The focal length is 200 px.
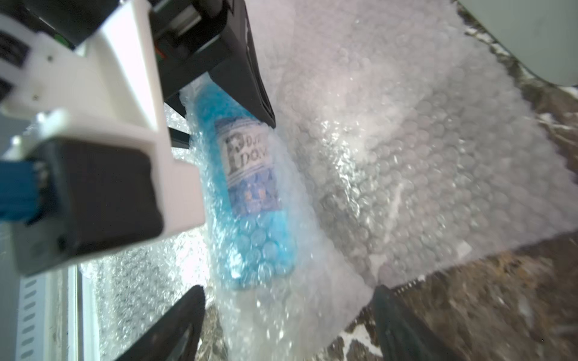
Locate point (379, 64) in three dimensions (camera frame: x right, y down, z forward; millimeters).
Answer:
(85, -99, 185)

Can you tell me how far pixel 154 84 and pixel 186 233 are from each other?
0.491ft

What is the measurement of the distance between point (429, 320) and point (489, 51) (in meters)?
0.199

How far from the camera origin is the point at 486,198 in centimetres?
14.1

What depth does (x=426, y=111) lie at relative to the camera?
165 millimetres

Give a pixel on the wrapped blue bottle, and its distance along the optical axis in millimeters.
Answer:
(250, 193), 133 millimeters

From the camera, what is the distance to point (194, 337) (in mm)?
86

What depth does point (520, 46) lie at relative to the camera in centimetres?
15.5

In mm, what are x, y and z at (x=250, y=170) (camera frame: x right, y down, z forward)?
(-24, -7, 136)

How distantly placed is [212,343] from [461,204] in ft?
0.711

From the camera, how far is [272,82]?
21.1 centimetres

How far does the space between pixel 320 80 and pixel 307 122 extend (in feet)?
0.141

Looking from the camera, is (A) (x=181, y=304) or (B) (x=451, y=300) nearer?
(A) (x=181, y=304)

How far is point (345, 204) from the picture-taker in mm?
165

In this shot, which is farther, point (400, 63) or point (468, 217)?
point (400, 63)

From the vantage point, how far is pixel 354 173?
0.551 feet

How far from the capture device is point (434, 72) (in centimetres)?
17.0

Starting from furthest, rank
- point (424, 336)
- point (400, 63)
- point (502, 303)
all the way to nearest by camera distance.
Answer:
1. point (400, 63)
2. point (502, 303)
3. point (424, 336)
